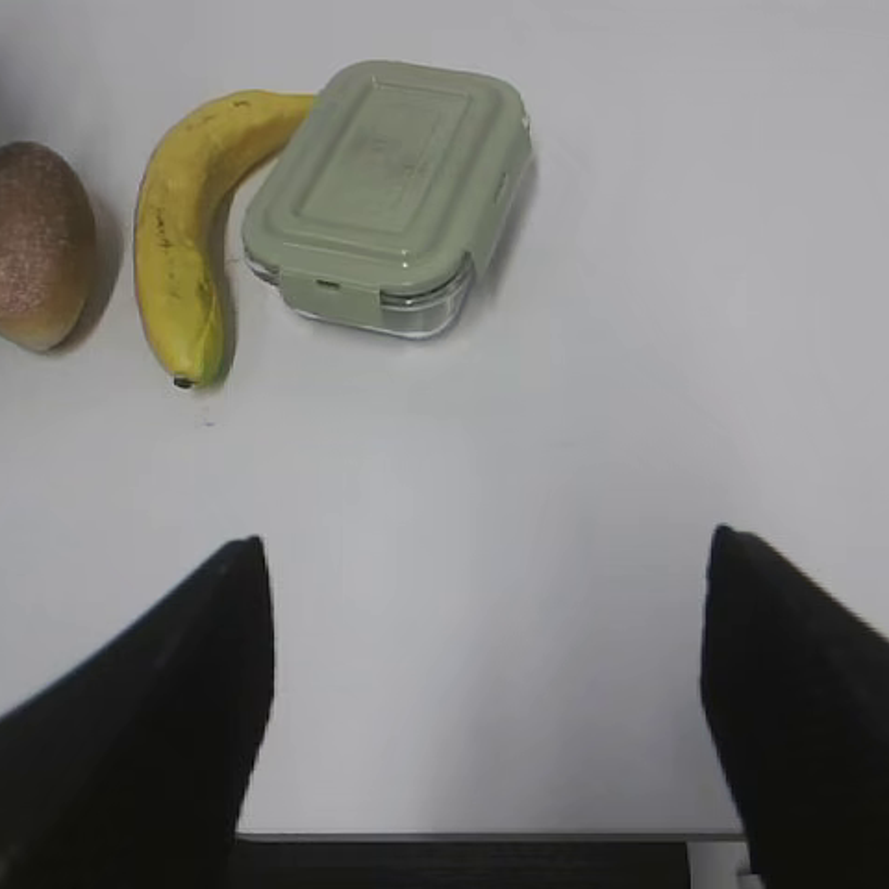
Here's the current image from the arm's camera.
[INFO] the banana observed depth: 43.0 centimeters.
[INFO] required lateral move for the banana: Left.
[INFO] nearest fingertip candidate the bread vs the lunch box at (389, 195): The lunch box.
